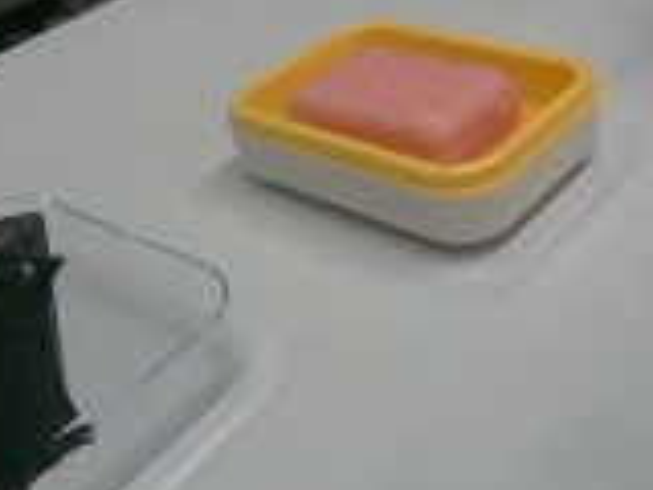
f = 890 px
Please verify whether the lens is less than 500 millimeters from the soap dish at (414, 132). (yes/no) Yes
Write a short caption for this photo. Soap dish on a pale tabletop
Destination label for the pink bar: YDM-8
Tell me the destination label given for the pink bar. The destination label for the pink bar is YDM-8.
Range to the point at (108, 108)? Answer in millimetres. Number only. 459
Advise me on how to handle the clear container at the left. Grip its sides gently and keep it level
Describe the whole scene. A yellow and white dish holding a pink bar that looks like soap sits on a pale, smooth surface. At the lower left is part of a clear, rounded container, with a dark, jagged-edged shape at the edge of the view.
